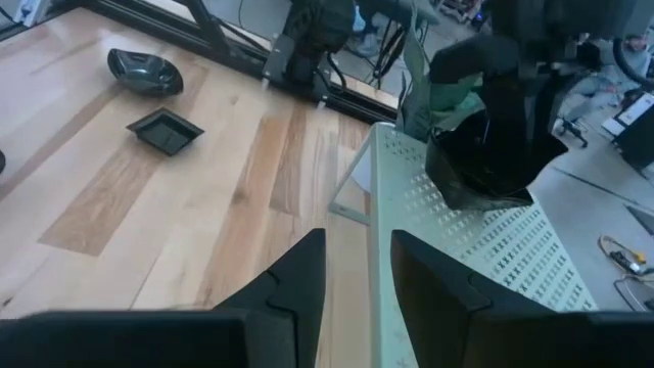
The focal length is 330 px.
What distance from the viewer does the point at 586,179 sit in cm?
378.0

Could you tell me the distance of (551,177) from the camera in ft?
11.202

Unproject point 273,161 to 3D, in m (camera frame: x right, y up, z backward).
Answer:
(-0.075, 0.035, -0.462)

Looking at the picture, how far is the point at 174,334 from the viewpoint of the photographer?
36 millimetres

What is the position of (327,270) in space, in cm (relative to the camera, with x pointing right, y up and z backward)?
(0.0, -9.4, -37.0)

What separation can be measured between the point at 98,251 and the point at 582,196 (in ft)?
13.842

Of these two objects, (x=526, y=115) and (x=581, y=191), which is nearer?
(x=526, y=115)

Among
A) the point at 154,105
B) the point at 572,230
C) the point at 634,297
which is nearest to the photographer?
the point at 154,105

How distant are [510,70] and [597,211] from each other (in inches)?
155.17

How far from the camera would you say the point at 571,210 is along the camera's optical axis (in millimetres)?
3050

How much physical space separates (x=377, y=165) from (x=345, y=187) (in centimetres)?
18.4

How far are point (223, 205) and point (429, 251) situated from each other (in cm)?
31.9

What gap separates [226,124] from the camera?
1.561 ft

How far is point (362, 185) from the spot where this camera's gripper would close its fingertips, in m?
0.394

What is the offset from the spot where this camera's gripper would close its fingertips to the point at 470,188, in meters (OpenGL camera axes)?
(0.113, 0.016, -0.177)

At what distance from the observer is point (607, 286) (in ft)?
7.764

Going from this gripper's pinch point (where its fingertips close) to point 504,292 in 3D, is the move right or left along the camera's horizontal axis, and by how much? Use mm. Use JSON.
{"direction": "right", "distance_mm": 24}

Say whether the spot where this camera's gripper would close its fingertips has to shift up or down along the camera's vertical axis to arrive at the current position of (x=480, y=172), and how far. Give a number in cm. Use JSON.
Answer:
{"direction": "up", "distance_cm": 3.1}

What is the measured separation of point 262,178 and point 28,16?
38.4 centimetres

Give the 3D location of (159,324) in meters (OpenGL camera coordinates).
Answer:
(-0.018, -0.015, -0.035)

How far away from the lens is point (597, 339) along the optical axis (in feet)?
0.117

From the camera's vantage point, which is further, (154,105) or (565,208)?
(565,208)

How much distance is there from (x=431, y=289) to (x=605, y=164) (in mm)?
5809

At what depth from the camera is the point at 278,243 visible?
368mm

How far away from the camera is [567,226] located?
2.784 meters

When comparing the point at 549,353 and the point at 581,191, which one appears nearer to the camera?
the point at 549,353

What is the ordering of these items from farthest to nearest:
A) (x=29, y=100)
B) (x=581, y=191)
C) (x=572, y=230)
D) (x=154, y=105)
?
(x=581, y=191), (x=572, y=230), (x=154, y=105), (x=29, y=100)
